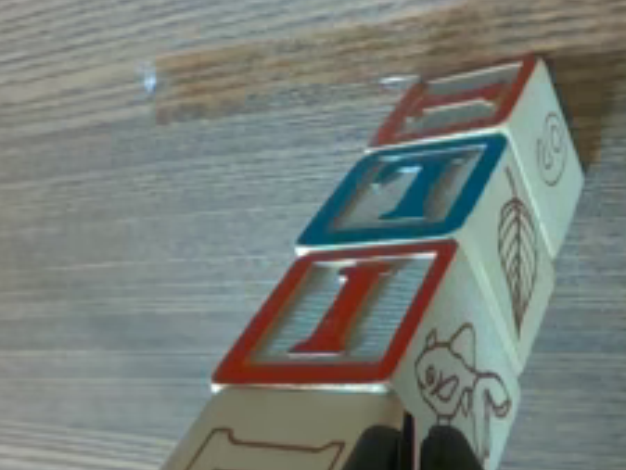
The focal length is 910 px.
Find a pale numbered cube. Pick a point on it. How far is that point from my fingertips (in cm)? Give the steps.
Where the fingertips would meet: at (412, 468), depth ≈ 9.5 cm
Pale numbered cube: at (376, 321), depth ≈ 12.3 cm
Ahead = object depth - fingertip depth = 12.3 - 9.5 = 2.8 cm
Right of the fingertips ≈ -0.5 cm
Down from the fingertips ≈ -1.0 cm
Straight-line distance = √(ahead² + right² + down²) = √(2.8² + (-0.5)² + (-1.0)²) = 3.0 cm
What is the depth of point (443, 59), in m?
0.189
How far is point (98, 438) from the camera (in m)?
0.323
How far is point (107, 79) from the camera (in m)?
0.227
